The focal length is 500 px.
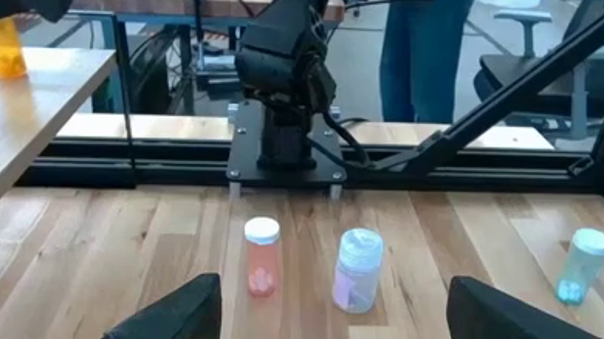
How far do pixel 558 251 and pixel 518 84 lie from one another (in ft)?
0.547

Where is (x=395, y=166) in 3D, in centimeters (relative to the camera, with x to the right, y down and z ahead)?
(10.1, -0.3, 54.6)

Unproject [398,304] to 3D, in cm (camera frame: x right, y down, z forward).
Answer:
(7.8, 10.9, 39.6)

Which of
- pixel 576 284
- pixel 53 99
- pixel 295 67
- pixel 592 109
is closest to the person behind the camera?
pixel 53 99

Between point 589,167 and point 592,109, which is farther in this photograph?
point 592,109

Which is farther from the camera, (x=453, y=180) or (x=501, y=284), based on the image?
(x=453, y=180)

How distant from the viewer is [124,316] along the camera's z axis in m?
0.370

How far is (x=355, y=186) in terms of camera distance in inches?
21.65

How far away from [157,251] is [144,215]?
61mm

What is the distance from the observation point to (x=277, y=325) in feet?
1.212

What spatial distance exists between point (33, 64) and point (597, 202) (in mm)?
577

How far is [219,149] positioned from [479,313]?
1.662ft

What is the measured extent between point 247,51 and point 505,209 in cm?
31.1

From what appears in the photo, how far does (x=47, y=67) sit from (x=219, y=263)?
21.4cm

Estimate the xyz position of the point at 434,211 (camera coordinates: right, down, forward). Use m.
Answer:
(0.138, 0.044, 0.522)

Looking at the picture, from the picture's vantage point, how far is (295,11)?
0.476 m

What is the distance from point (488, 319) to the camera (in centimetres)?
8.7

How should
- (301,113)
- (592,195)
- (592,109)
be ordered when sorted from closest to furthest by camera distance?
(301,113)
(592,195)
(592,109)

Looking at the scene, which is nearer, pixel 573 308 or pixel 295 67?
pixel 573 308

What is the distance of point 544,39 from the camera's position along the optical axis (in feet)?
9.757

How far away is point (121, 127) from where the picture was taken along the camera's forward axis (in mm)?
633

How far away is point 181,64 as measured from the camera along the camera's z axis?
102.75 inches

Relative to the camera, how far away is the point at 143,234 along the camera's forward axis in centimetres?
46.3
